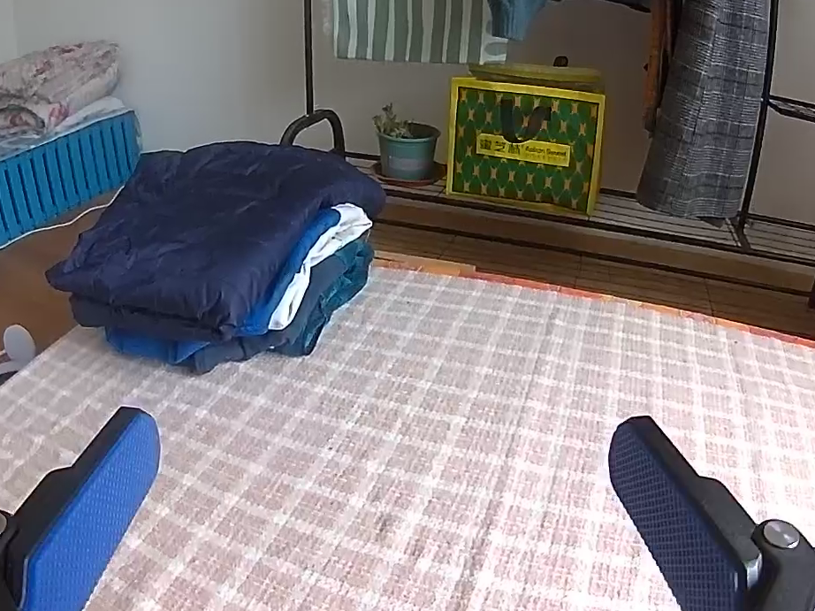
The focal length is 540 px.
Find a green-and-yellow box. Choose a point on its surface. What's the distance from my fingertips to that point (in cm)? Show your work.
Where the fingertips would meet: at (379, 396), depth ≈ 12.9 cm
Green-and-yellow box: at (521, 148), depth ≈ 110.1 cm
Ahead = object depth - fingertip depth = 110.1 - 12.9 = 97.2 cm
Right of the fingertips ≈ 30.7 cm
Down from the fingertips ≈ -24.4 cm
Total distance = √(ahead² + right² + down²) = √(97.2² + 30.7² + (-24.4)²) = 104.8 cm
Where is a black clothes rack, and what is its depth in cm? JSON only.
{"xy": [769, 37], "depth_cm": 81.9}
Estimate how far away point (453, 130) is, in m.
1.16
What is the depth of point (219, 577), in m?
0.35
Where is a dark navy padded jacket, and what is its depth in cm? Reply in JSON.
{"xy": [213, 237], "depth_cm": 55.5}
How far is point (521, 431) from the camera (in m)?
0.47
